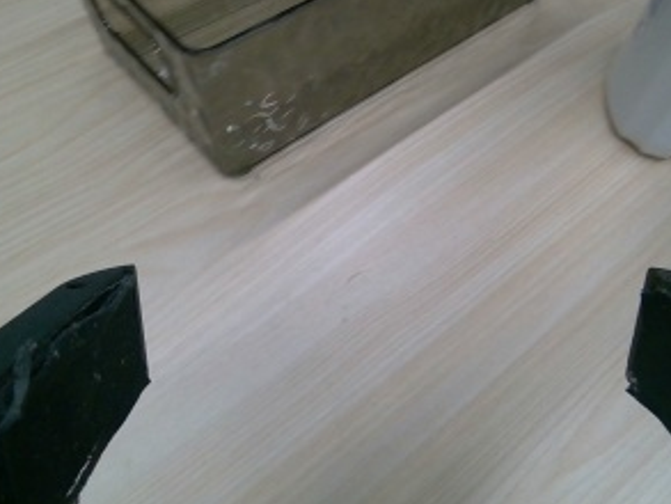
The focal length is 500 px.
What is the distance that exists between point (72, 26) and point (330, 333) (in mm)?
279

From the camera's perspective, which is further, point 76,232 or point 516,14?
point 516,14

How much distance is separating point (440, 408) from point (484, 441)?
2.0 centimetres

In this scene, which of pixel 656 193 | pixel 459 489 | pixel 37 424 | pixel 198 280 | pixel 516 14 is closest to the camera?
pixel 37 424

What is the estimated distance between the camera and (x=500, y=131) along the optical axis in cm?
27.8

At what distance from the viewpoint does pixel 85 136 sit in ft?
0.914

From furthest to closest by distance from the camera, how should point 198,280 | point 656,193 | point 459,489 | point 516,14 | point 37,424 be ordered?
point 516,14, point 656,193, point 198,280, point 459,489, point 37,424

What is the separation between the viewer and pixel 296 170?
0.264 m

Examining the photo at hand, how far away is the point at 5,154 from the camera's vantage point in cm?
27.2

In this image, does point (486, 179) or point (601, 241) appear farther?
point (486, 179)

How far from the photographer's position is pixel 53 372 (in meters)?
0.066

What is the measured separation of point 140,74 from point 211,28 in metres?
0.076

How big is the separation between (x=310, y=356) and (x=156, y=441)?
68 millimetres

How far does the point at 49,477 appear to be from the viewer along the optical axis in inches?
2.60

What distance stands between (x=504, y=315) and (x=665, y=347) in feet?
0.459

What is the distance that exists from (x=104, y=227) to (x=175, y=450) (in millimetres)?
116

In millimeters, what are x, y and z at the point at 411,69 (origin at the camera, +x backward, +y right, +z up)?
(-299, 46, 109)

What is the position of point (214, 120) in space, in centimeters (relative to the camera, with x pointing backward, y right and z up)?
(-22.8, -5.5, 6.0)

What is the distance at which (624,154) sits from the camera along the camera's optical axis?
0.880 ft

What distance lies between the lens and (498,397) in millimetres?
201

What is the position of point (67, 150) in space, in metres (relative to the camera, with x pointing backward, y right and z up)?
(-0.273, -0.147, 0.056)

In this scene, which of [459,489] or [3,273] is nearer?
[459,489]

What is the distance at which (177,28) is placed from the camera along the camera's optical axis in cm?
32.6
